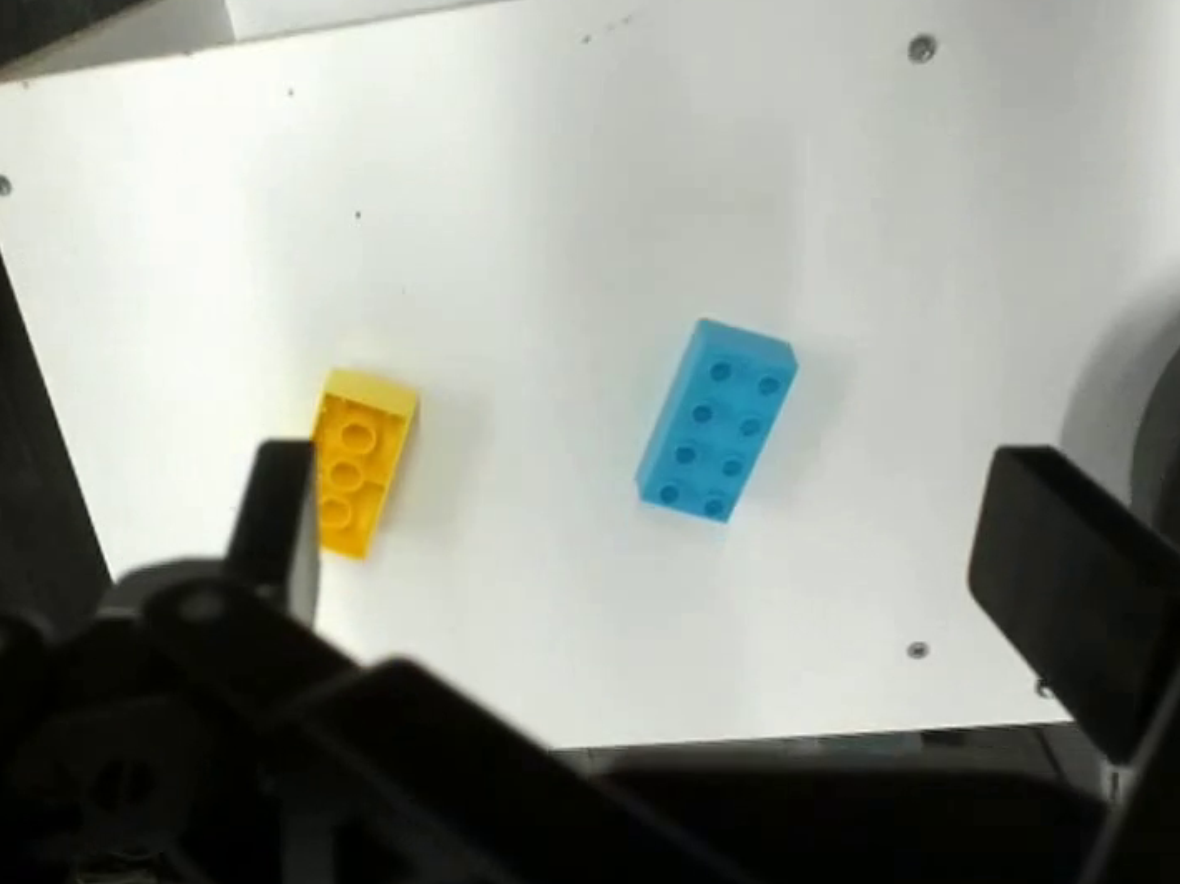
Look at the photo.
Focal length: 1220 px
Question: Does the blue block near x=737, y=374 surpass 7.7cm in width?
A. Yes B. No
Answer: B

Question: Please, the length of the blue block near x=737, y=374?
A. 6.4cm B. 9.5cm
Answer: A

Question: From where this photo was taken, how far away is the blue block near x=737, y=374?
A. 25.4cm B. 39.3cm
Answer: B

